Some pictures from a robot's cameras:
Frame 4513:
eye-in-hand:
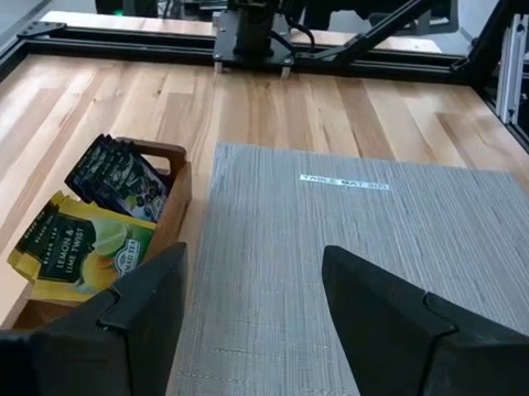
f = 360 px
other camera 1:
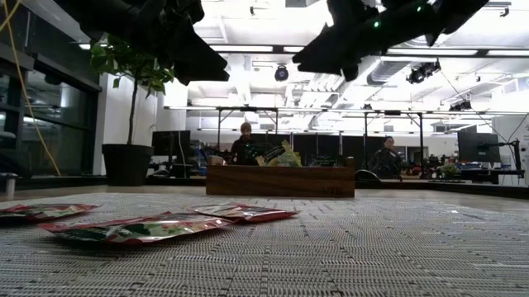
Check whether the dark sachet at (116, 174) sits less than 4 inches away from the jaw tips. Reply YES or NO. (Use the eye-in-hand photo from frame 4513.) NO
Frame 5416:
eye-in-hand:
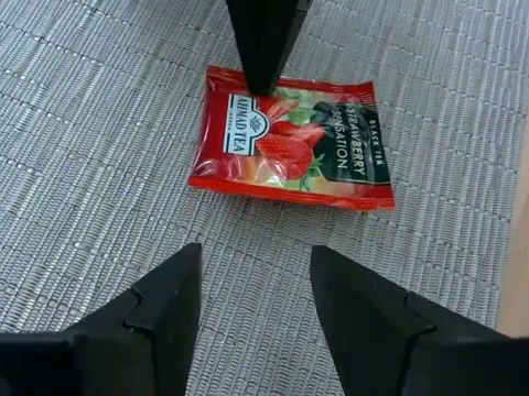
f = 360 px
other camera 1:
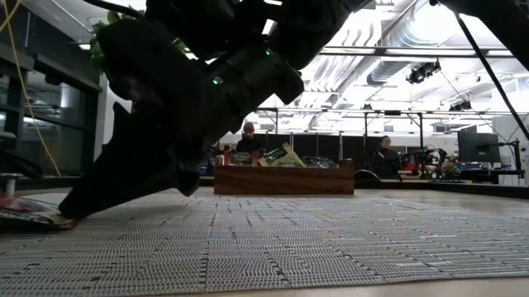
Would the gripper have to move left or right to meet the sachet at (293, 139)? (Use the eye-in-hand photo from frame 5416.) Right
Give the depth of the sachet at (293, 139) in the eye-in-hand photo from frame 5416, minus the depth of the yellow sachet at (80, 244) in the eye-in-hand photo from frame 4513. -3.9 inches
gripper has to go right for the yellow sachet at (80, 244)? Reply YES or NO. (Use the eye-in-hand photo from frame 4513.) NO
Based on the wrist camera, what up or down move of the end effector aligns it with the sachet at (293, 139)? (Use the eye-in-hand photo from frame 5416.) Up: 1.2 inches
